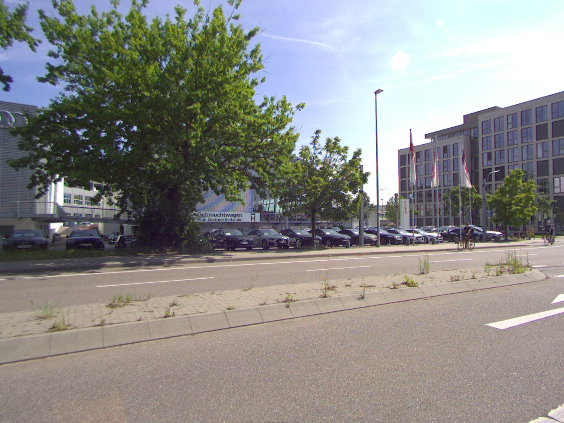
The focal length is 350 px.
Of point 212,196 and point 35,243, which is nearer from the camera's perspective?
point 35,243

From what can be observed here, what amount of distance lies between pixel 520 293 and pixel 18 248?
59.7 ft

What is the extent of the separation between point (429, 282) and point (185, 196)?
1678 centimetres

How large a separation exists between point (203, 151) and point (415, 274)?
37.1 ft

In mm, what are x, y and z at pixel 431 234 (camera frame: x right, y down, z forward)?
(13378, 2026, 31253)

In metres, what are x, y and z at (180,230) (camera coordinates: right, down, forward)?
(-5.16, 0.93, 17.57)

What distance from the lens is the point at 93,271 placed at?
33.9ft

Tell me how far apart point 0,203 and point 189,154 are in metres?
19.7

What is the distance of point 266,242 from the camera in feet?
74.5

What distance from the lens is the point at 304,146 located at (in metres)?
21.3

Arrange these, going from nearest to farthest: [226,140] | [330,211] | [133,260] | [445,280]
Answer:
[445,280] < [133,260] < [226,140] < [330,211]

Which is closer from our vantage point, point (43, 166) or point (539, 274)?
point (539, 274)

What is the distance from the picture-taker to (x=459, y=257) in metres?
14.2

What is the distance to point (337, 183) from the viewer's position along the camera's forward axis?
20.6m

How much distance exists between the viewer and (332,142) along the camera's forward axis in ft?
75.2

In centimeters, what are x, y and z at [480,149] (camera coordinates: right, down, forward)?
(4561, -1372, 8037)

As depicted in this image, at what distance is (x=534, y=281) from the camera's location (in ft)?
26.9

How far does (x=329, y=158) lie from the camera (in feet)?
71.9

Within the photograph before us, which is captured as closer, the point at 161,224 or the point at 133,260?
the point at 133,260

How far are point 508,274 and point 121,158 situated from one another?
45.7ft

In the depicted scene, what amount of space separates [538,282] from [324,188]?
49.8ft

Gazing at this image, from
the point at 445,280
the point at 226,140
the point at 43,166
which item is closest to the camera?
the point at 445,280

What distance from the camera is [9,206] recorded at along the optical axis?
28.9m
